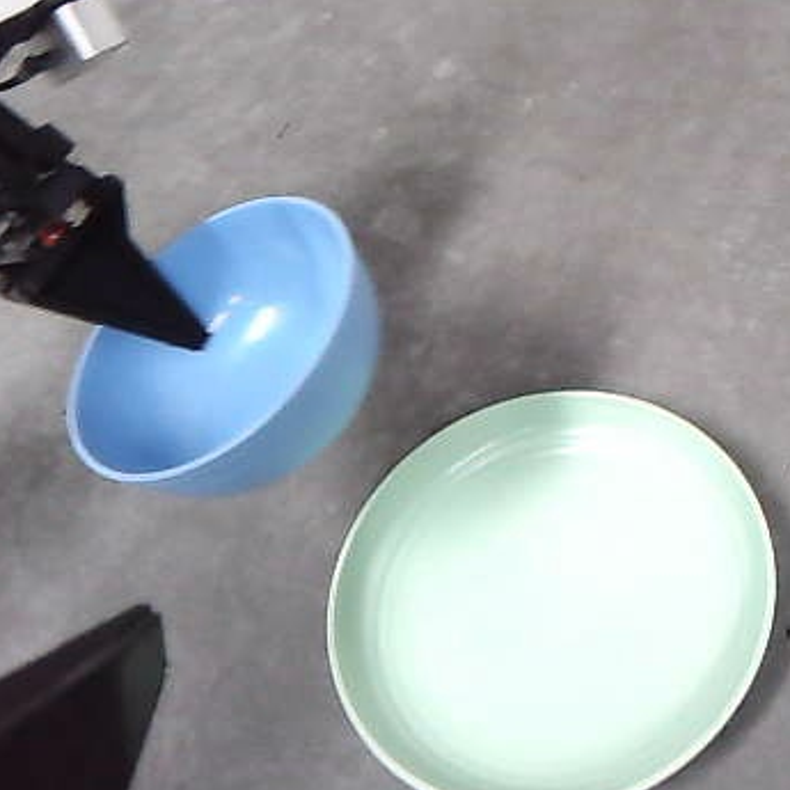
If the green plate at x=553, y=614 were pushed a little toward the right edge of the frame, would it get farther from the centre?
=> Yes.
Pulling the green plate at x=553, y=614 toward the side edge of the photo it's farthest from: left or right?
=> Left.
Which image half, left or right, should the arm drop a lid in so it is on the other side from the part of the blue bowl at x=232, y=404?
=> Right.
